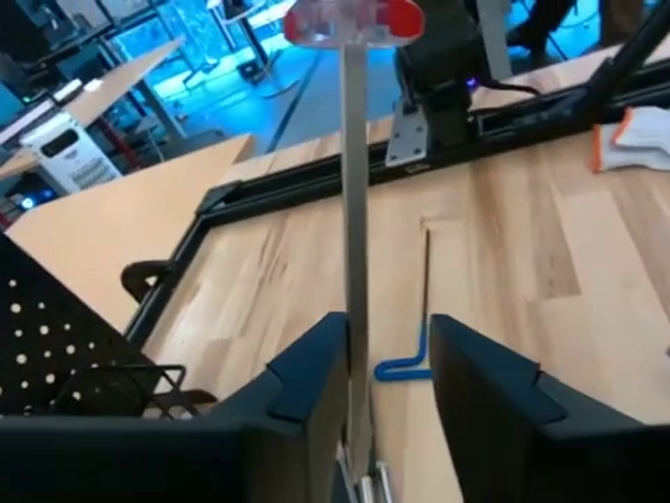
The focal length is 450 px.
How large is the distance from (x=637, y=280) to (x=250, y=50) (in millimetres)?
4851

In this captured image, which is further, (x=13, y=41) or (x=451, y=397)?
(x=13, y=41)

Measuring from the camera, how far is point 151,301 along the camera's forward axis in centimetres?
55.2

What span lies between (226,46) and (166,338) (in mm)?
4649

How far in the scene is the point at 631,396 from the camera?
0.877 ft

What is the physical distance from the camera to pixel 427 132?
1.728ft

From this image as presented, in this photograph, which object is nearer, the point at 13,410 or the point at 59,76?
the point at 13,410

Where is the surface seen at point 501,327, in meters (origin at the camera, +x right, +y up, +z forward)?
(0.128, -0.058, 0.342)

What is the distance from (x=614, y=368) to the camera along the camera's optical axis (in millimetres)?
284

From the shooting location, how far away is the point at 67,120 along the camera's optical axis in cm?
157.7

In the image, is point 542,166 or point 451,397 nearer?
point 451,397

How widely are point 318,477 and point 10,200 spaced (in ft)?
11.360

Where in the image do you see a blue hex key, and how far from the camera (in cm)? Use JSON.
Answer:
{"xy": [413, 366], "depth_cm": 34.7}

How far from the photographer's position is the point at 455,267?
40.8 centimetres

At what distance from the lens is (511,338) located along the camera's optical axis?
331mm

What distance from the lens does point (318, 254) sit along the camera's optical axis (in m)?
0.510

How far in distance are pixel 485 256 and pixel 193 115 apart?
464.5 centimetres

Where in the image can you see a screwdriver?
[352,210]

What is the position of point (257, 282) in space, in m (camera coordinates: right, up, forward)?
(-0.088, -0.036, 0.519)
